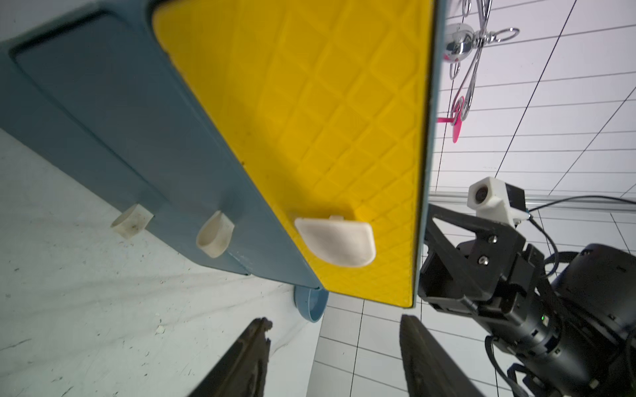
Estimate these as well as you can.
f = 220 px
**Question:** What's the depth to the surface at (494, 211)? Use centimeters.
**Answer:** Around 21.8 cm.

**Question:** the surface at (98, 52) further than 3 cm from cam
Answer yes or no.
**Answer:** yes

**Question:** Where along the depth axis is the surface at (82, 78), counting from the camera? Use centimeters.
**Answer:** Around 7.4 cm.

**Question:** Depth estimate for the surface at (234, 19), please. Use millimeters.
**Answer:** Estimated at 49 mm.

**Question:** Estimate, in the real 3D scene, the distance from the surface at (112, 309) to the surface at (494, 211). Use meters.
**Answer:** Around 0.346 m, point to point.

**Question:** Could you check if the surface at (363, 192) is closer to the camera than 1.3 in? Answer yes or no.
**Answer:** no

